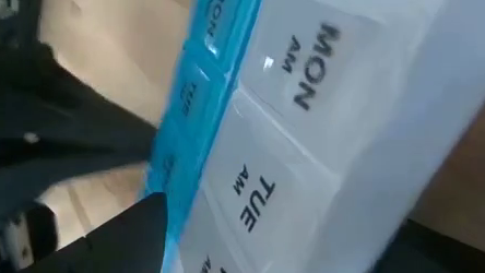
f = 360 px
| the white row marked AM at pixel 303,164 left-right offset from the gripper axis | Right: 0.3 inches. |
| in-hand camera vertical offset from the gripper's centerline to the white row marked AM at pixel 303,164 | Up: 1.0 inches. |
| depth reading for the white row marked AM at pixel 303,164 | 2.9 inches. |
